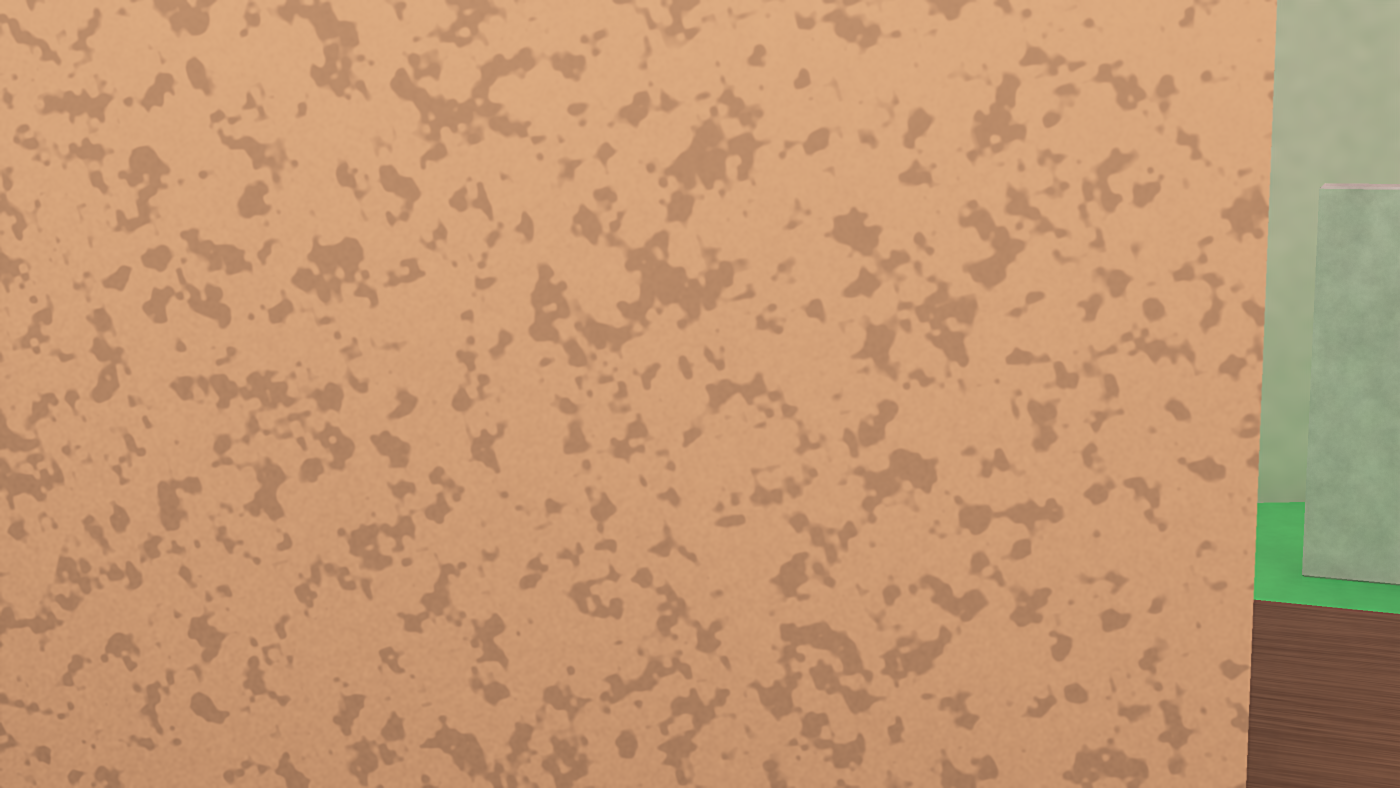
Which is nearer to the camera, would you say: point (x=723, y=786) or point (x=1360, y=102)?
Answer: Closer: point (x=723, y=786)
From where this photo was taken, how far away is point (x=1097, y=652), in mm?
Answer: About 155 millimetres from the camera.
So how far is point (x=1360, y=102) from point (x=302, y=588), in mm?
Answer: Estimated: 3790 millimetres.
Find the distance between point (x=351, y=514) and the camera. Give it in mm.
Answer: Point (x=351, y=514) sits about 166 millimetres away.
